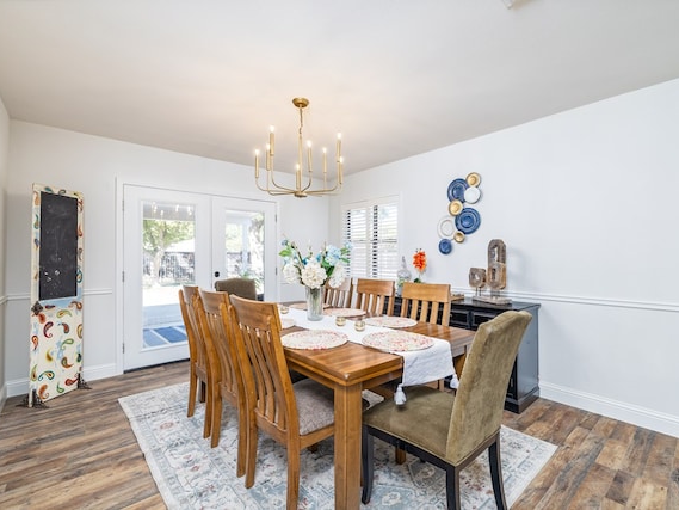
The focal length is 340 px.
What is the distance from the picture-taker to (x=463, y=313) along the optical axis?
2978 millimetres

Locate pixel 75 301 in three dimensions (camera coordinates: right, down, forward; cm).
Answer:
(-249, 44, 326)

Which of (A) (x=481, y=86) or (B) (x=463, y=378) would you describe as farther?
(A) (x=481, y=86)

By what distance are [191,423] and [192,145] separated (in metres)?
2.76

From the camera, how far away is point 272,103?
8.70 feet

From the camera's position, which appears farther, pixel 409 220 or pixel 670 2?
pixel 409 220

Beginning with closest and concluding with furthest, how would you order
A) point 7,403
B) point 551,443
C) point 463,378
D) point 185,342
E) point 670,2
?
point 463,378 → point 670,2 → point 551,443 → point 7,403 → point 185,342

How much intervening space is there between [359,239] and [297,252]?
2562mm

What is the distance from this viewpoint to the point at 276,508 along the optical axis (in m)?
1.67

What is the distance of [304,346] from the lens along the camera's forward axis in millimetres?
1738

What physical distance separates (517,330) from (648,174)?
203 cm

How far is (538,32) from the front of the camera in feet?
5.92

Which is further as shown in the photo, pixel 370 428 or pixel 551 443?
pixel 551 443

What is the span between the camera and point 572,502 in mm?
1669

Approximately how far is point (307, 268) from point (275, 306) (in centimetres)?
75

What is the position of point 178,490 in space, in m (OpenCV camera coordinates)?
(-0.85, 1.25, 1.81)

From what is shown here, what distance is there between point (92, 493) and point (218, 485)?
646 millimetres

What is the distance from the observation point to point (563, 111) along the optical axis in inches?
109

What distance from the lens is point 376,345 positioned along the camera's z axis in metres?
1.77

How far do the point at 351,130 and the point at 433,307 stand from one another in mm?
1837

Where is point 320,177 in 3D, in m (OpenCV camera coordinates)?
(-0.29, -1.19, 5.16)

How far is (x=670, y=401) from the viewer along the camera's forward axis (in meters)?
2.29

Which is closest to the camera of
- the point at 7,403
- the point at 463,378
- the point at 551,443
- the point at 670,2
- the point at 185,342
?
the point at 463,378
